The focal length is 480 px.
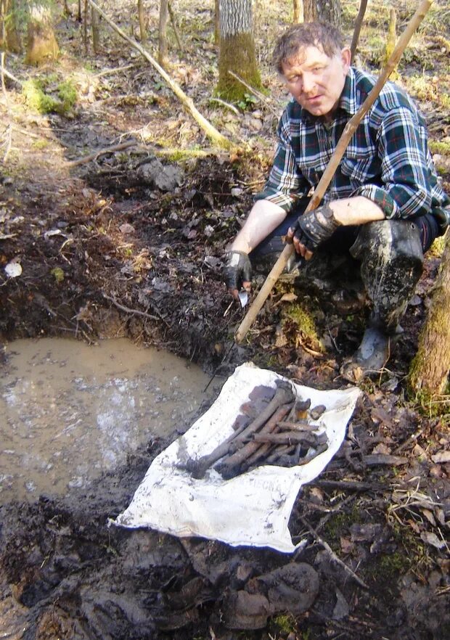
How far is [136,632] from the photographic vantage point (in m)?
1.97

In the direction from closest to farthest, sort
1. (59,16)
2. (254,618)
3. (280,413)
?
(254,618) → (280,413) → (59,16)

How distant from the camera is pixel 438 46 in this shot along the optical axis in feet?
25.5

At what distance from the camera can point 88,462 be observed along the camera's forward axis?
303cm

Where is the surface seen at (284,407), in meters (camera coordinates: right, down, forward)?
(0.33, 0.48, 2.60)

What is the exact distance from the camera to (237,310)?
3475 millimetres

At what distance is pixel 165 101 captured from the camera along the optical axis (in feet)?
22.7

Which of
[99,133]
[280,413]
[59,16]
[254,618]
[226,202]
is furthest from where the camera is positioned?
[59,16]

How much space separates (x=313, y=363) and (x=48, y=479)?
1813 millimetres

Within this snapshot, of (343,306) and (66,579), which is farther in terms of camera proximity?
(343,306)

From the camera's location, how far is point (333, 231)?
261cm

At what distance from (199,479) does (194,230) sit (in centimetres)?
262

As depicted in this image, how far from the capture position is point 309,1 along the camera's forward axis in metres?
5.54

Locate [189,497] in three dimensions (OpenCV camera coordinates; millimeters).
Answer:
(-162, 799, 2139)

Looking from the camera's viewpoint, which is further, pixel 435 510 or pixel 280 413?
pixel 280 413

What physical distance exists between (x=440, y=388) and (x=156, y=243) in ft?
9.16

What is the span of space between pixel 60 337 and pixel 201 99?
4421 millimetres

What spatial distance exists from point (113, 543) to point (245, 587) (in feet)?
2.43

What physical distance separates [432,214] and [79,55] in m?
7.83

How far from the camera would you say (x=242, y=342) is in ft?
10.7

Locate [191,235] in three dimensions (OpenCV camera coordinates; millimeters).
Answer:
(-303, -775, 4355)

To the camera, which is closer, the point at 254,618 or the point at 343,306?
the point at 254,618

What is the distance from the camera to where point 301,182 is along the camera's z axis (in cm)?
324
